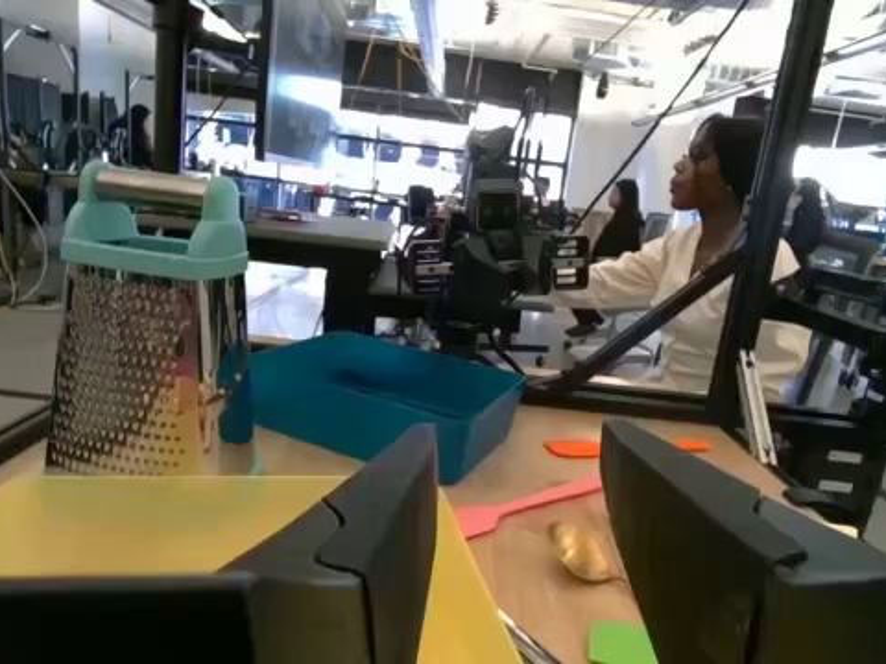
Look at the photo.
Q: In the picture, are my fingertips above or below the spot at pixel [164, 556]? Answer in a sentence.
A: In the picture, the fingertips are above the spot at pixel [164, 556].
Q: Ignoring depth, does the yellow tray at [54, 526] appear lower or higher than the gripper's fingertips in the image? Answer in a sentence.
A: In the image, the yellow tray at [54, 526] appears lower than the gripper's fingertips.
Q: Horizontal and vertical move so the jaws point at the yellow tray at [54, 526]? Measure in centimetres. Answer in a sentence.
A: The in-plane displacement between the gripper axis and the yellow tray amounts to 24.8 cm left and 16.7 cm down.
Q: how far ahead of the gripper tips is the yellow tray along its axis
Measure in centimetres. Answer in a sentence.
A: In the pointing direction, the distance still to close between the jaws and the yellow tray is 19.1 cm.
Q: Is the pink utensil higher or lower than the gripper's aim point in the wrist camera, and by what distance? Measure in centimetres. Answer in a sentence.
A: The up/down offset of the pink utensil from the tool axis, in the gripper frame, is 24.8 cm down.
